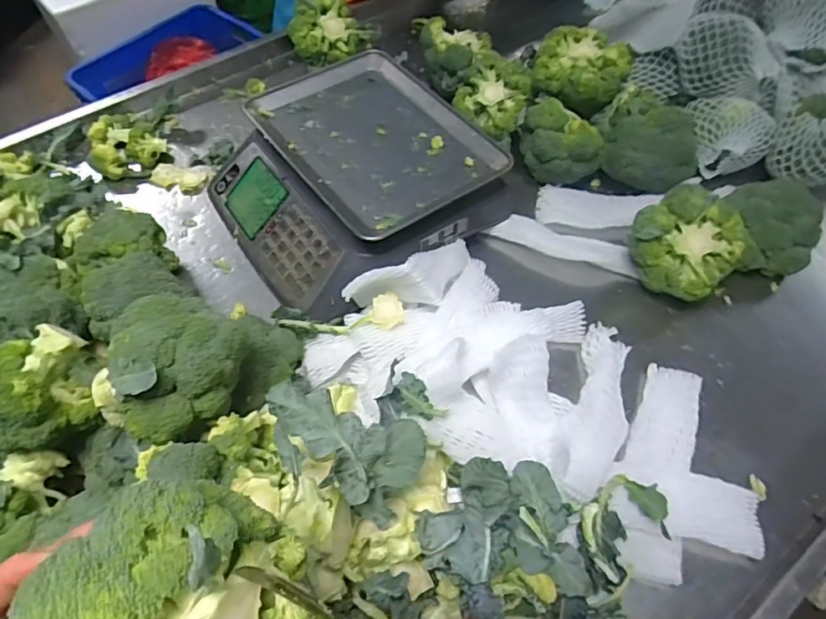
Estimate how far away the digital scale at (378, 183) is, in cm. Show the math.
Opposite edges: (242, 253), (468, 121)
True size ~ 36.3 cm
Apparent size = sqrt((468 - 242)**2 + (253 - 121)**2) = 262 px
Focal length ~ 530 px
Distance = focal length * true size / apparent size = 530 * 36.3 / 262 = 73.4 cm
